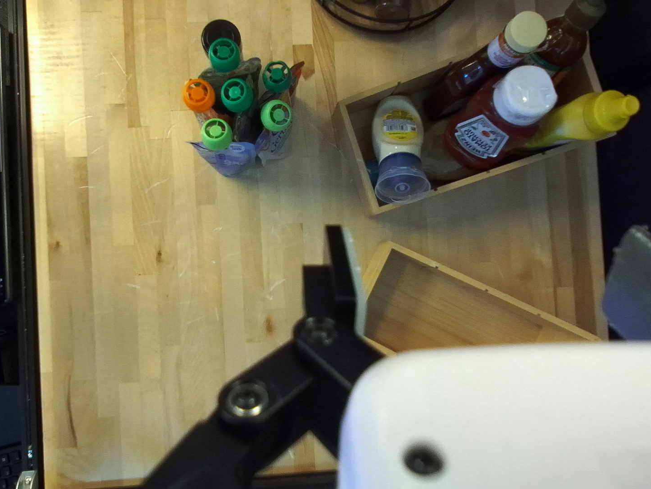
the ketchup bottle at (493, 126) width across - 7.1 centimeters
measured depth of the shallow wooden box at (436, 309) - 63.4 centimeters
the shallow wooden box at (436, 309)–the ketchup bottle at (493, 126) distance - 25.4 centimeters
